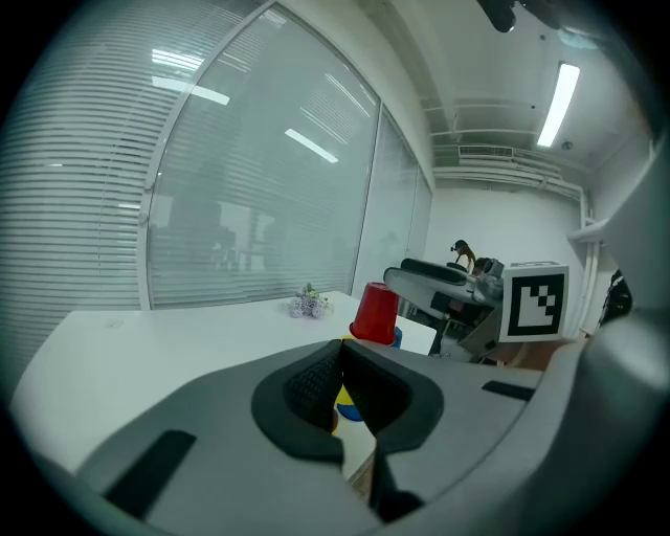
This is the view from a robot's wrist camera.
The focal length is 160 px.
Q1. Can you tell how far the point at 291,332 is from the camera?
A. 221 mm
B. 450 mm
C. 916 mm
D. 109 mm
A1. B. 450 mm

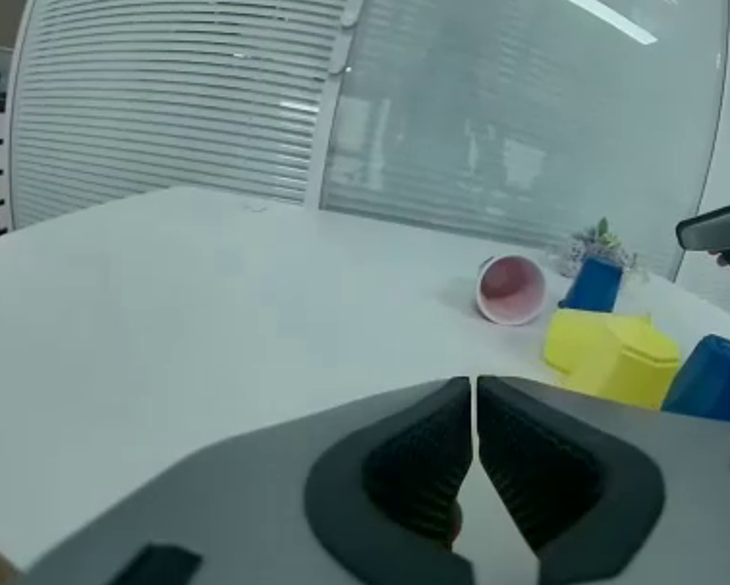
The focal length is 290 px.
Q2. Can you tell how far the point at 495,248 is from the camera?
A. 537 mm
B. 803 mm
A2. A. 537 mm

